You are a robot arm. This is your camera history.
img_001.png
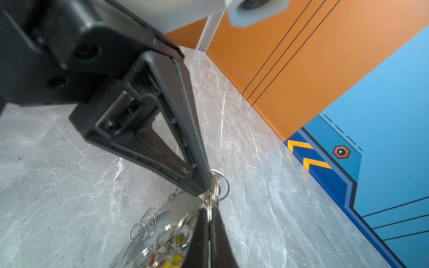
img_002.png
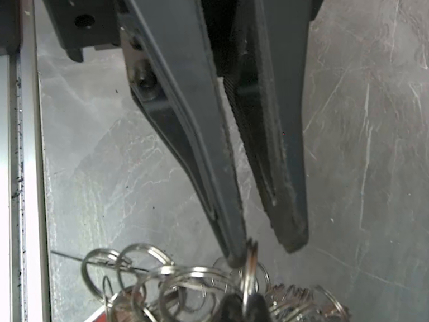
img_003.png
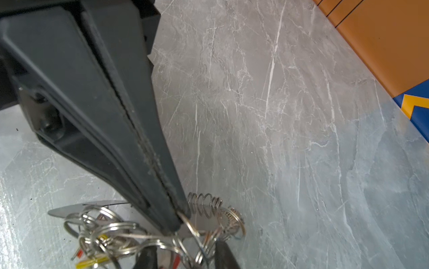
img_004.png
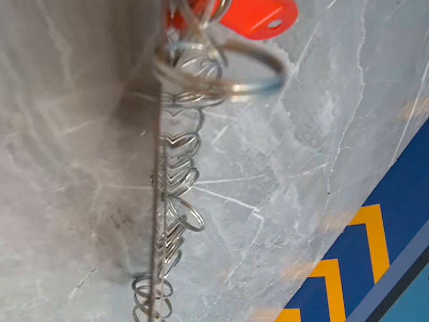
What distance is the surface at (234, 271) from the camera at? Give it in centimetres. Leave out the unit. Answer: 29.2
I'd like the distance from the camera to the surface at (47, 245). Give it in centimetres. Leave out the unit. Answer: 14.0
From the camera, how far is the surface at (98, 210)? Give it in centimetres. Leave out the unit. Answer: 15.2
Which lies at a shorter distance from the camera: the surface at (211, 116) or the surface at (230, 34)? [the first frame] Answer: surface at (211, 116)
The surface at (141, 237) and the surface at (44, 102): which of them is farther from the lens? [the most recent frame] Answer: surface at (141, 237)
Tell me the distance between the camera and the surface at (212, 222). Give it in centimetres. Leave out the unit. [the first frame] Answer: 7.9
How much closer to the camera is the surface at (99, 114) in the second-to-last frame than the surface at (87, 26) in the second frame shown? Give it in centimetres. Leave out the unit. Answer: 6.8
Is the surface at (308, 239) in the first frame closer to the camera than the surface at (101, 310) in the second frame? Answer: No.
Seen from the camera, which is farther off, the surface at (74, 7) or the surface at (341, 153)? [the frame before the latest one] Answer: surface at (341, 153)
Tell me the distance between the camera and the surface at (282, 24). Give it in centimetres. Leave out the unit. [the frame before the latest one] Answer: 49.1
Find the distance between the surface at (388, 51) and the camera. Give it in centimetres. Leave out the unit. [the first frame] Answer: 40.7
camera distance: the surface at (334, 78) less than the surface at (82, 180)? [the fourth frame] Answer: No.
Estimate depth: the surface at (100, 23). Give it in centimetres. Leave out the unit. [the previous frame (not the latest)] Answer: 7.1
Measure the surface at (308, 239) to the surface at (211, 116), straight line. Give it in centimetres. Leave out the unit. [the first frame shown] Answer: 37.3
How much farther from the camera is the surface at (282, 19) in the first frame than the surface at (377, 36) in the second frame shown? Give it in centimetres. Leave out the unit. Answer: 21.1
